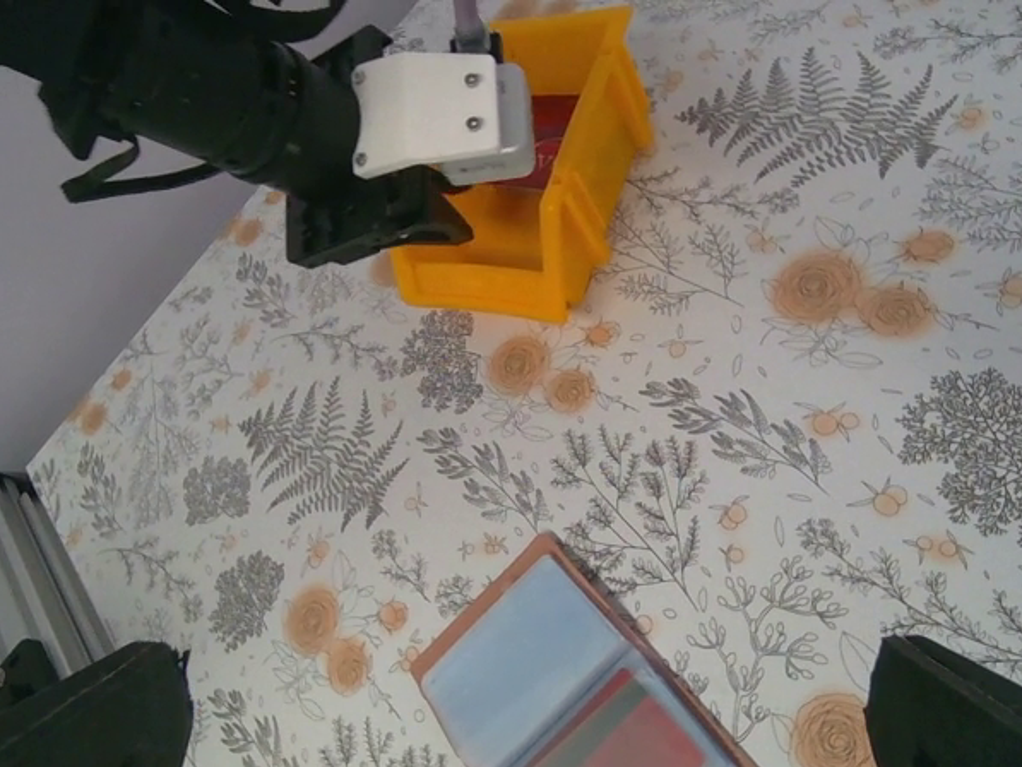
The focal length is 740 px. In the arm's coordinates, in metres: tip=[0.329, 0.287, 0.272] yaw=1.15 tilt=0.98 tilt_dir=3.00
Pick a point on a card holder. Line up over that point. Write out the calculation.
Card holder: pixel (584, 737)
Where the gripper would land: (788, 764)
Offset right in the picture ~ -0.083 m
Offset up in the picture ~ 0.012 m
Picture right, in the arm's axes = (cos(yaw), sin(yaw)) = (cos(1.15), sin(1.15)) = (0.408, 0.913)
Picture up, in the arm's axes = (-sin(yaw), cos(yaw)) = (-0.913, 0.408)
Move = offset right * picture right + offset up * picture up = -0.083 * (0.408, 0.913) + 0.012 * (-0.913, 0.408) = (-0.045, -0.071) m
New position = tip + move = (0.329, 0.287) + (-0.045, -0.071) = (0.284, 0.216) m
Distance to move = sqrt((-0.045)**2 + (-0.071)**2) = 0.084 m
Lined up before the move (within 0.02 m)? 0.084 >= 0.02, so no
